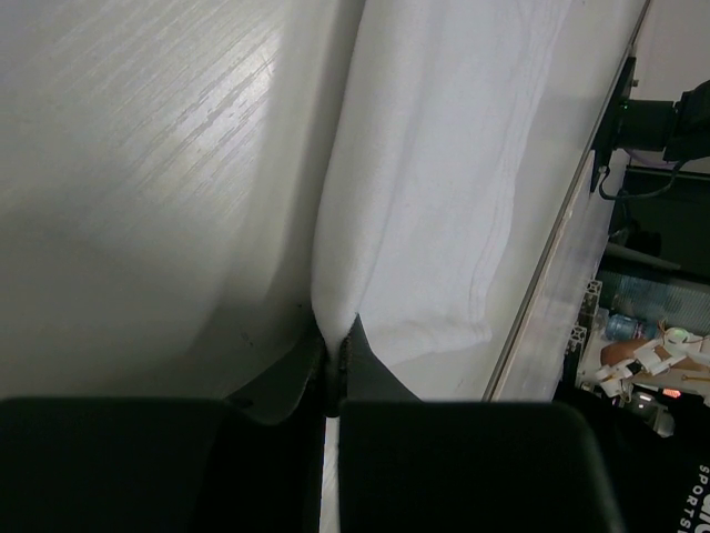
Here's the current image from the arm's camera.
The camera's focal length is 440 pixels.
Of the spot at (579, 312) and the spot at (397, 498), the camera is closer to the spot at (397, 498).
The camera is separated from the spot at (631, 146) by 0.563 m.
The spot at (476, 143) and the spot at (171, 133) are 0.159 m apart.
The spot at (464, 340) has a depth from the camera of 0.276 m.
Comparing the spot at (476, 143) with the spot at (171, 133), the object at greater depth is the spot at (476, 143).
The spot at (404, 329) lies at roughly 0.199 m from the camera.
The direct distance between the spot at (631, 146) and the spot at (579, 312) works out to 0.528 m.
